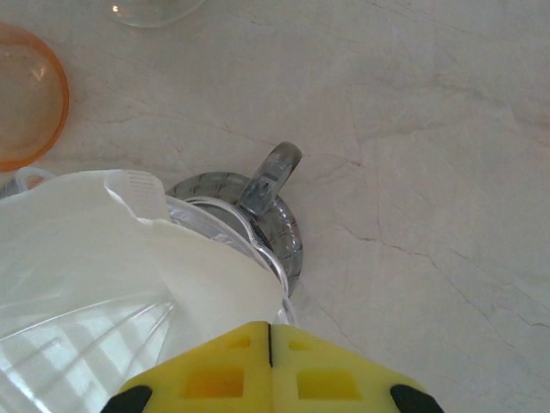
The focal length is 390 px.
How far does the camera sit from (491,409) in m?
0.286

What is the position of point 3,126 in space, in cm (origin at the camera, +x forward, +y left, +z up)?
(27.8, 20.1, 5.9)

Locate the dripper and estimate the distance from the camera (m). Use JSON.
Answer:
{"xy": [61, 356], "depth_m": 0.132}

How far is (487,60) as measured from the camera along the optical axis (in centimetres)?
27.7

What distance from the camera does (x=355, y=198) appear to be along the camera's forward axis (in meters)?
0.281

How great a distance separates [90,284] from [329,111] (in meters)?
0.205

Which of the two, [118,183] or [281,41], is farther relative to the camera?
[281,41]

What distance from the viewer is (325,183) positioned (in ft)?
0.919

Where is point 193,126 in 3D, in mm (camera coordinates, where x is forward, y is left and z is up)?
(279, 60, 58)

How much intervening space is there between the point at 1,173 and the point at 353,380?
30.8cm

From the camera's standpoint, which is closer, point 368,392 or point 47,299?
point 368,392

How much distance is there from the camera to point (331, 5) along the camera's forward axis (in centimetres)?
27.5

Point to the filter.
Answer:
[150,247]

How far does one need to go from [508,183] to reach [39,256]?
292 mm

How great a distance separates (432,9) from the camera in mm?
275

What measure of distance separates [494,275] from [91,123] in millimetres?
312

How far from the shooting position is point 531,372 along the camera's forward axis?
28.5 centimetres

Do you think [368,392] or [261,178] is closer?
[368,392]

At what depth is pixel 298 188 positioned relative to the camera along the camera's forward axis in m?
0.280
